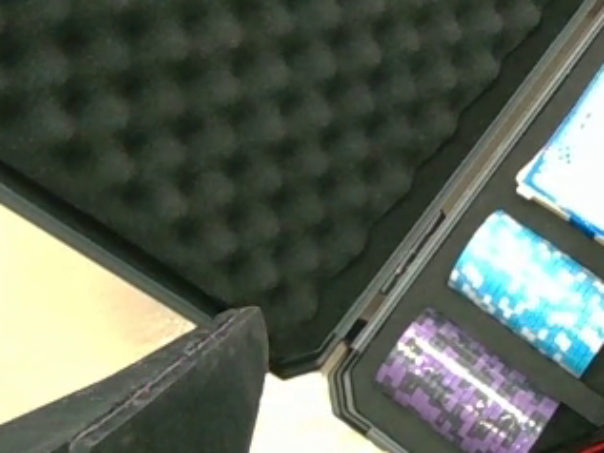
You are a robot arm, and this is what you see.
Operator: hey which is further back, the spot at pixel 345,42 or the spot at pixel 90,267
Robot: The spot at pixel 90,267.
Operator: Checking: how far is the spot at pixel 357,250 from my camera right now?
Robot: 0.357 m.
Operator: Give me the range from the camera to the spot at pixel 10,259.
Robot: 0.451 m.
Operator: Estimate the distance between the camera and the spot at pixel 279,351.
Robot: 0.345 m.
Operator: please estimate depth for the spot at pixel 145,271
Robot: 0.308 m.
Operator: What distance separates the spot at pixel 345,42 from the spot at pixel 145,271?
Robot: 0.117 m.
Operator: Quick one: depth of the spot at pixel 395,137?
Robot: 0.352 m.
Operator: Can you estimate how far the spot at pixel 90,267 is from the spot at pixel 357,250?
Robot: 0.150 m.
